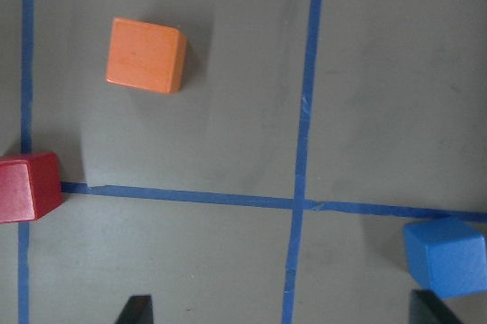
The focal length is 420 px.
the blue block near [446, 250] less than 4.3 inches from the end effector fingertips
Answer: No.
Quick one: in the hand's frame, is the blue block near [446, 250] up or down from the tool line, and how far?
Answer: It's 42 millimeters down.
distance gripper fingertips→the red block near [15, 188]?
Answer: About 254 millimeters straight-line.
